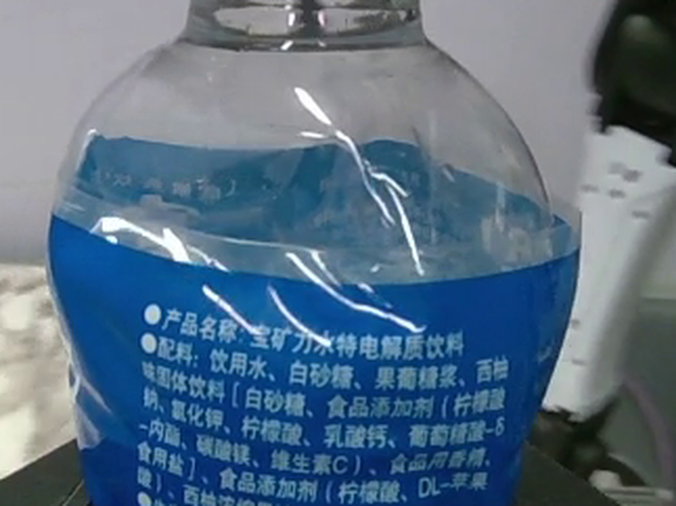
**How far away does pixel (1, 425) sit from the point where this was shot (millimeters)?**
Approximately 714 mm.

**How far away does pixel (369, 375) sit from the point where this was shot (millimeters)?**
Approximately 73 mm.

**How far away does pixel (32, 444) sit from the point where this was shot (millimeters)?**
Approximately 698 mm.

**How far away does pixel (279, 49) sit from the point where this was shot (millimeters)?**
Approximately 83 mm.

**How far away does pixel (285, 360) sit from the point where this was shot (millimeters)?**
Approximately 73 mm.

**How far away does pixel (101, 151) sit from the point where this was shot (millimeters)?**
Approximately 86 mm.

